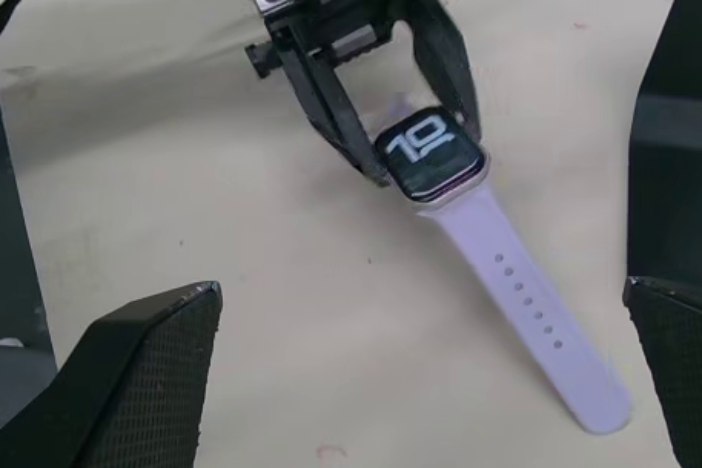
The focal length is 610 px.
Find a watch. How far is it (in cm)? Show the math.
Location: (435, 163)
Endpoints: (403, 119), (629, 414)
Size in pixels = √((629 - 403)² + (414 - 119)²) = 372 px
Physical size ≈ 13.8 cm
Distance from the camera = focal length · physical size / size in pixels = 610 · 13.8 / 372 = 22.6 cm
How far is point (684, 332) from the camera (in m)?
0.085
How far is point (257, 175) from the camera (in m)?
0.307
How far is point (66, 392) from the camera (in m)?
0.064
